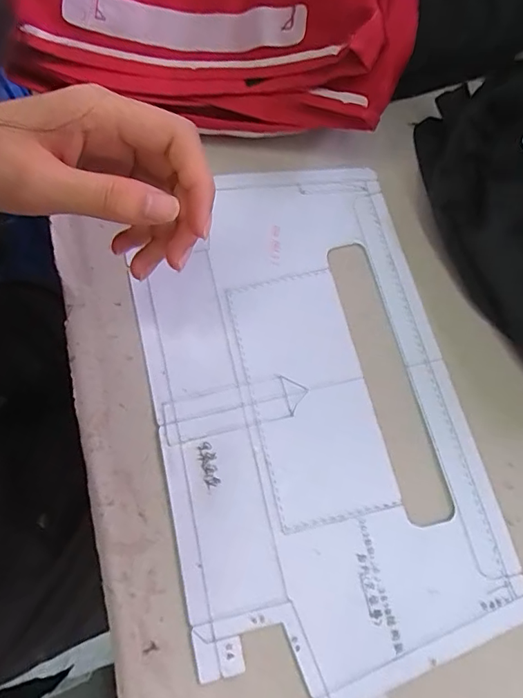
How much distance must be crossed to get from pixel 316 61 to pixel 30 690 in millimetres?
533

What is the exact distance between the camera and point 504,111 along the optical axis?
31.2cm

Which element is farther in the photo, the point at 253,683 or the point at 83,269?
the point at 83,269

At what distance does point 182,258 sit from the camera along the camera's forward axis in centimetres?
23.6

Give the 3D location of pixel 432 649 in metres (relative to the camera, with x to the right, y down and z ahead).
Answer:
(0.083, 0.146, 0.278)

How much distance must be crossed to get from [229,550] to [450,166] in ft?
0.831

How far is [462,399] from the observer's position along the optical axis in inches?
12.18

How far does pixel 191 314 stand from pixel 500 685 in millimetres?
244

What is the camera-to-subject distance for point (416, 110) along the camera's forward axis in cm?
34.4

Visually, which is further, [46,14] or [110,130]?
[46,14]

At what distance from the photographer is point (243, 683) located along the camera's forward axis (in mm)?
272

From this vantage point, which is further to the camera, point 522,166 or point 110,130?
point 522,166

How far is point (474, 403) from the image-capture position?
30.6 cm

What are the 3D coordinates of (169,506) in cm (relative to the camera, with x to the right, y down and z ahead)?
(-5.0, 8.5, 28.7)

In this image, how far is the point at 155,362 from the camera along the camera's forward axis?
304 mm

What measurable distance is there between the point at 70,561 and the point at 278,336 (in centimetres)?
25.5

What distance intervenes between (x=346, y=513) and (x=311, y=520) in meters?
0.019

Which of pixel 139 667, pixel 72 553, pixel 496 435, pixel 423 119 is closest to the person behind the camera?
pixel 139 667

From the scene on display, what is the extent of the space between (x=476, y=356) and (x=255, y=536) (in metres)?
0.162

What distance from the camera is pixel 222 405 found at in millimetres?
299

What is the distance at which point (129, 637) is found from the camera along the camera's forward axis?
0.273 m

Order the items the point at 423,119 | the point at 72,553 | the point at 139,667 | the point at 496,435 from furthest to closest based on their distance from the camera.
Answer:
the point at 72,553, the point at 423,119, the point at 496,435, the point at 139,667

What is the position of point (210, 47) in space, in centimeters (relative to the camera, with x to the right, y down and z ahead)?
(-3.3, -19.8, 31.5)
